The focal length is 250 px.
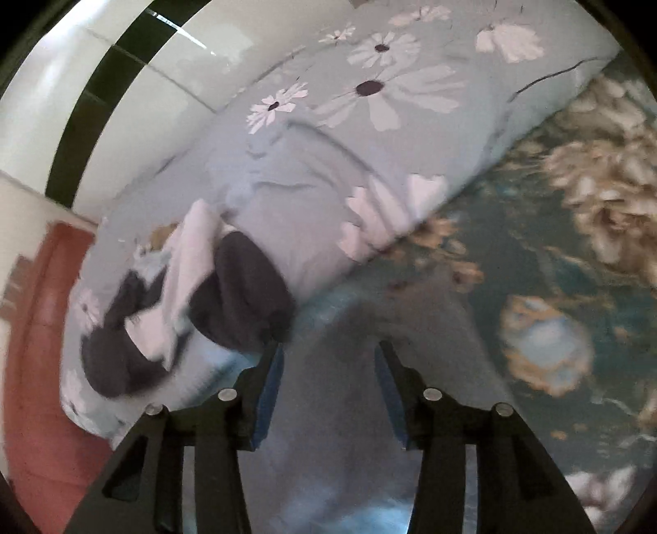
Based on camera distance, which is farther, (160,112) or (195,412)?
(160,112)

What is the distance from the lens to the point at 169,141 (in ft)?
3.039

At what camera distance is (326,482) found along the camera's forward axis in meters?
0.195

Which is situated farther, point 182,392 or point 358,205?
point 182,392

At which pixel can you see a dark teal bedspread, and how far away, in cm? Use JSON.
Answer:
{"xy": [534, 255], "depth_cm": 15.4}

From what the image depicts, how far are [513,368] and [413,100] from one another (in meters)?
0.264

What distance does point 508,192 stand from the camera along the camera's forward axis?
6.97 inches

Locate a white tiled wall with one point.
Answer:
[136,95]

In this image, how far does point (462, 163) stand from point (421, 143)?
0.135 ft

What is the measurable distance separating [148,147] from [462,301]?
142.2 centimetres

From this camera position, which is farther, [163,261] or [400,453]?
[163,261]

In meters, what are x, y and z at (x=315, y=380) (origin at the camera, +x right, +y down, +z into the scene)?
(-0.014, 0.097, 0.240)

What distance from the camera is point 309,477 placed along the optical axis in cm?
20.6

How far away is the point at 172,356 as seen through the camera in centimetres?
32.0

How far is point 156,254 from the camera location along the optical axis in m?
0.393

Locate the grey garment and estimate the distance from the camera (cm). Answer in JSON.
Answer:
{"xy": [353, 370], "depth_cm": 22.1}

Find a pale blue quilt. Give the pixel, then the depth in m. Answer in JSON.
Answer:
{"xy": [312, 164], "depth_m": 0.268}

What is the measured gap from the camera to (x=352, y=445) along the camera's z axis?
19.5 cm

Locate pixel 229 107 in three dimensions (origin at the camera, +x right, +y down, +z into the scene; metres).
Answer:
(-0.367, -0.652, 0.720)

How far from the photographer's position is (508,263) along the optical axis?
16.6 cm

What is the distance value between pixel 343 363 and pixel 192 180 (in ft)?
2.161
